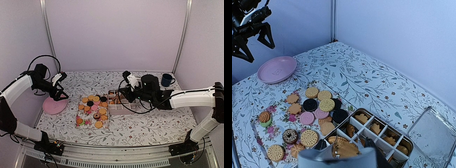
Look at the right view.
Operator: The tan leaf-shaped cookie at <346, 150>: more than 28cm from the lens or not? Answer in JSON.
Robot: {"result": false}
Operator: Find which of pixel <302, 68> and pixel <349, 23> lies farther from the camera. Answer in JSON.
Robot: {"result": "pixel <349, 23>"}
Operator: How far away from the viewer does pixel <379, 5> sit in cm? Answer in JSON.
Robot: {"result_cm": 46.0}
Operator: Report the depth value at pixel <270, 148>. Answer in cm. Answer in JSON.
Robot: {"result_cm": 23.9}
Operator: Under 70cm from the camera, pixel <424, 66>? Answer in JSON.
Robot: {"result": true}
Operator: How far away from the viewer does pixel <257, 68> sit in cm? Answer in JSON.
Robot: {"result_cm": 54.4}
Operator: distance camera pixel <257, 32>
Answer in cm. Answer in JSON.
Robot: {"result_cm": 27.9}
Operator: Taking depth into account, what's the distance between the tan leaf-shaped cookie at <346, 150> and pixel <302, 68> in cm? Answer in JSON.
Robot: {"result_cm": 42.1}
